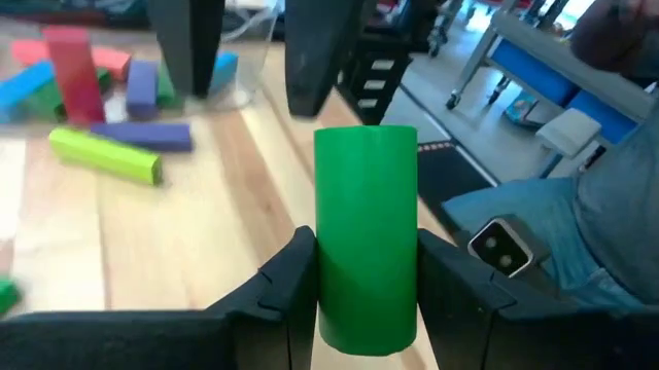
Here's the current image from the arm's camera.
A hand sweeping in sideways from the left side of the frame would come level with which one first, the green bar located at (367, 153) or the green block located at (83, 148)?
Options: the green bar | the green block
Answer: the green block
If an outpainting tool extended the scene outward past the green bar, away from the green block located at (83, 148), which border would grow, right or left?
Options: left | right
Answer: right
With +z pointing forward from the camera, does the green bar have the greater z coordinate compared with the green block located at (83, 148)?
Options: no | yes
Answer: no
